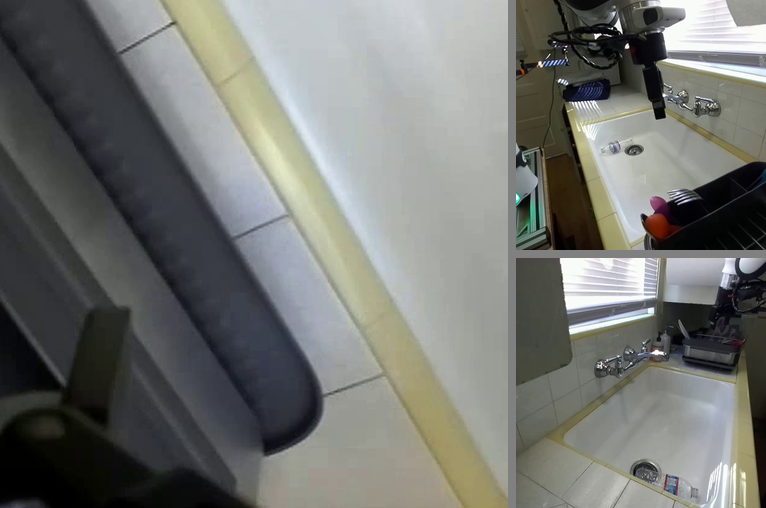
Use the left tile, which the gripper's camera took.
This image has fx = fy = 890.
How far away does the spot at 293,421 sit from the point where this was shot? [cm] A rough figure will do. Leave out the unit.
45
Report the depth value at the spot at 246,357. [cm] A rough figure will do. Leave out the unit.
44
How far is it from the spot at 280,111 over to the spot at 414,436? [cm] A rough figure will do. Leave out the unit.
20
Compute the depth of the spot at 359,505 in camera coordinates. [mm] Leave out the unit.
538
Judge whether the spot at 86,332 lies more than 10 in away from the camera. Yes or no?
no
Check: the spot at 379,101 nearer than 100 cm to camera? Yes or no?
yes
